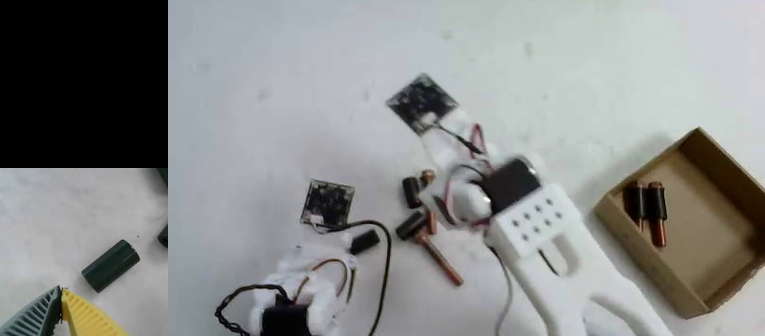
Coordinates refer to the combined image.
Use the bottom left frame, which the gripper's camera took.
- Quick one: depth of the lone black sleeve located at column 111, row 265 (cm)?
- 14.2 centimeters
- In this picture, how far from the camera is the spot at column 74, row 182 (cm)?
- 16.0 centimeters
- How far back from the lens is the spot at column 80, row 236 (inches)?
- 6.1 inches
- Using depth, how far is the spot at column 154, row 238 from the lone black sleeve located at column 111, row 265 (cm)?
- 4.0 centimeters
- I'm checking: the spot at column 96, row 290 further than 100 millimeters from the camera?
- Yes
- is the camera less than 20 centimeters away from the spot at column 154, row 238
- Yes
